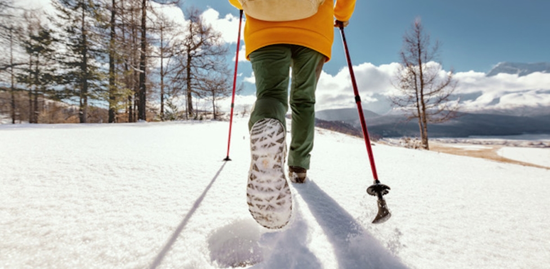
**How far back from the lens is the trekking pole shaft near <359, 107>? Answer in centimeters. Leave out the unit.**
116.6

